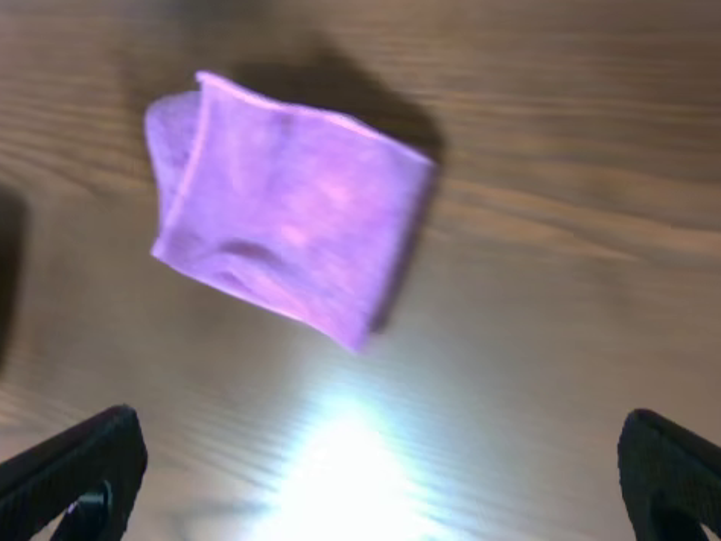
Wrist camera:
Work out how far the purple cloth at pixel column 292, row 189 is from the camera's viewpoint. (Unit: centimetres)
28.7
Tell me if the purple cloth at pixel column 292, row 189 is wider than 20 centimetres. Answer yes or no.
No.
